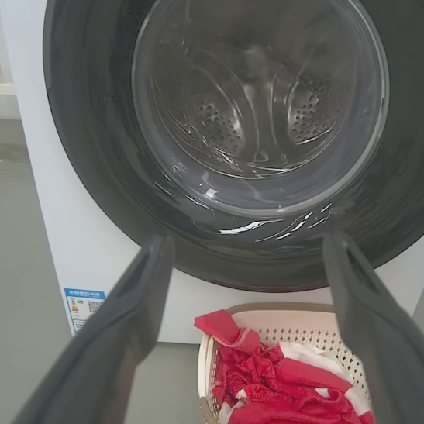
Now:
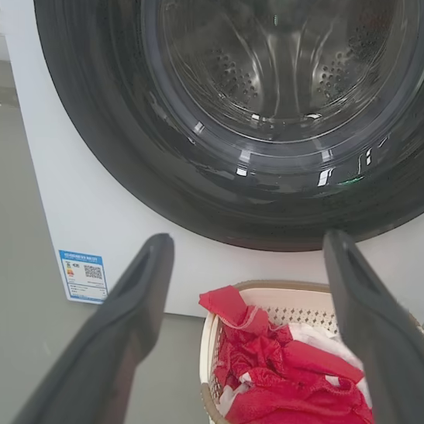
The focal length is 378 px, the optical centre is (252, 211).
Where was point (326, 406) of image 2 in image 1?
[318, 416]
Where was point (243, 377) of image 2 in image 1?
[239, 394]
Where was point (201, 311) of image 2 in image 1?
[196, 335]
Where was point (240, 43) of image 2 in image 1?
[220, 93]
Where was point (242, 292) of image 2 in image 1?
[234, 315]
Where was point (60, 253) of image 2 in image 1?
[66, 291]
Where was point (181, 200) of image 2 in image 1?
[176, 233]
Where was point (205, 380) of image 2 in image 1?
[203, 395]
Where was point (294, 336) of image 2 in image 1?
[285, 353]
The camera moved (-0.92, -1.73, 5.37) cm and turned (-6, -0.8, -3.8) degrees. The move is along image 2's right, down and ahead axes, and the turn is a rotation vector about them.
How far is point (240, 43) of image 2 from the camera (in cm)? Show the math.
In image 1: (220, 93)
Lens distortion: small
Without the rotation = (220, 93) rotated by (6, 0.8, 3.8) degrees = (234, 46)
Parallax in x = 234 − 240 = -6 px, too small to triangulate
Estimated depth ≈ 42.7 cm
